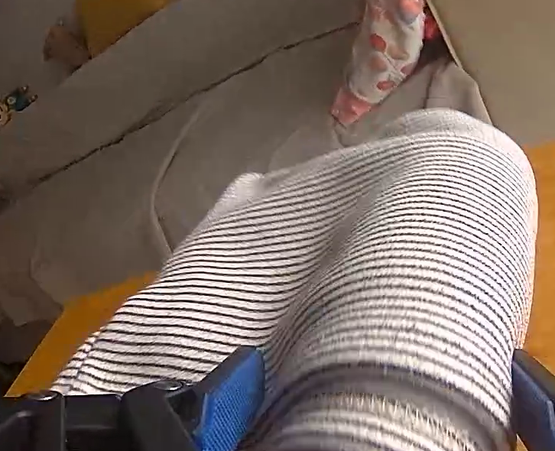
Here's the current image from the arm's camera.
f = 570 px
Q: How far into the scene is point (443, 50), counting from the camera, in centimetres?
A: Around 72.9 cm.
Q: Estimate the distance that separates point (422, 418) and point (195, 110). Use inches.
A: Around 50.7 in.
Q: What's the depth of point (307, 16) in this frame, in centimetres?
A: Around 143.9 cm.
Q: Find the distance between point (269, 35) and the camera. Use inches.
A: Around 59.3 in.
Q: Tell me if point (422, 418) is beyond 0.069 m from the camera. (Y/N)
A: Y.
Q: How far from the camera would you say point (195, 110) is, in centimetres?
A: Around 133.0 cm.
